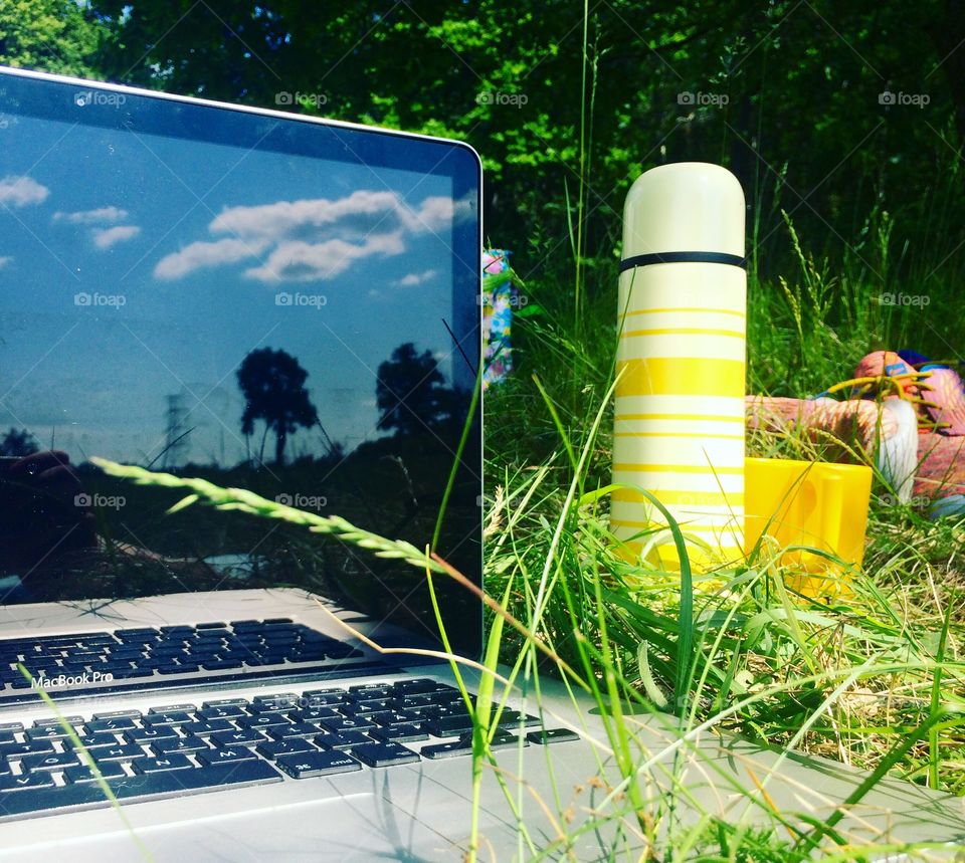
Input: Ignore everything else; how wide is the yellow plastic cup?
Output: 87 mm
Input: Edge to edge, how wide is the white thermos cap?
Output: 71 mm
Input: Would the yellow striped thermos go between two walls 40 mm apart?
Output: no
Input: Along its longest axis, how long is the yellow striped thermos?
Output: 240 mm
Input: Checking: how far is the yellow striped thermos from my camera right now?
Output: 804 mm
